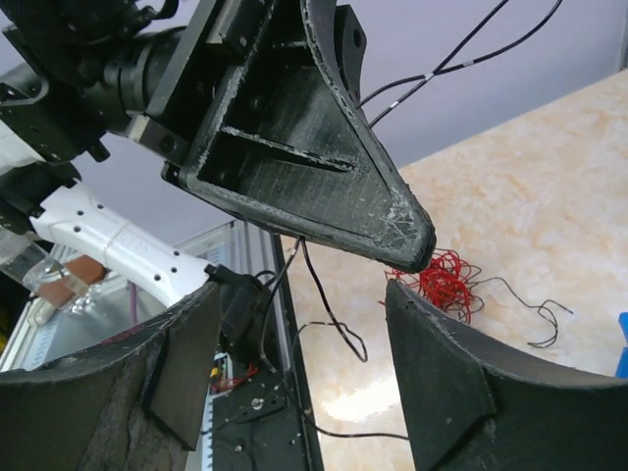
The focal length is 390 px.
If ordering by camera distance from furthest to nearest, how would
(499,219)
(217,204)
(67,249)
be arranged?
1. (67,249)
2. (499,219)
3. (217,204)

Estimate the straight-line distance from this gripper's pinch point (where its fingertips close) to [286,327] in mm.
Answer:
413

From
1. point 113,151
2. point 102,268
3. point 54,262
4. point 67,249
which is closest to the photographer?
point 113,151

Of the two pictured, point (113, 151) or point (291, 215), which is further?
point (113, 151)

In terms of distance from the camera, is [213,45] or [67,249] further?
[67,249]

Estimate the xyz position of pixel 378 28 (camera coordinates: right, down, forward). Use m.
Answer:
(0.099, -0.323, 0.587)

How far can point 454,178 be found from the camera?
628mm

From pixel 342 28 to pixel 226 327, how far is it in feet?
1.144

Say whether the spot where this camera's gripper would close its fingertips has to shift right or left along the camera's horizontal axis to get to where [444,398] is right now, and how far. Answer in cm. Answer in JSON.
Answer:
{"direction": "right", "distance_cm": 3.3}

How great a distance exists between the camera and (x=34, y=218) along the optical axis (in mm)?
406

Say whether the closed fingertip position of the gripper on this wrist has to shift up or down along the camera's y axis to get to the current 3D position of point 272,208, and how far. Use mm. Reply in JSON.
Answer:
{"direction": "up", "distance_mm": 30}

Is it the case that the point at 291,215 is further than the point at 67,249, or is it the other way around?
the point at 67,249

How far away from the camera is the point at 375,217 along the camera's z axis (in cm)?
11.2

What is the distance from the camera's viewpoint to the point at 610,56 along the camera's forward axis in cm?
68.4

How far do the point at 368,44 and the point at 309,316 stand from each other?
428 millimetres

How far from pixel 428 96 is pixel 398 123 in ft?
0.217

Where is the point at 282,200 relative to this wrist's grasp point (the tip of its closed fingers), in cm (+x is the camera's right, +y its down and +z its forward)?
(-0.7, -3.3, -2.0)

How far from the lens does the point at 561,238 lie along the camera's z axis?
1.584 feet

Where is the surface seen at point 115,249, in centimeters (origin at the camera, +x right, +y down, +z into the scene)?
(-22.0, 1.2, 42.3)

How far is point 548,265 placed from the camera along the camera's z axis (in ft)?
1.530

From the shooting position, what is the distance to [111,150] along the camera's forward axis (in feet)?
2.098

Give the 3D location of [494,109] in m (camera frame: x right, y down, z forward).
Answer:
(0.337, -0.242, 0.712)

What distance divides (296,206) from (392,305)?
0.165 ft

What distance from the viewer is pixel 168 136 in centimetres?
13.1

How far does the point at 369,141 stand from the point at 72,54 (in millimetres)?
160

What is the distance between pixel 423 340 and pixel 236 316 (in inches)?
14.24

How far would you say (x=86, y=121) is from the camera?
8.61 inches
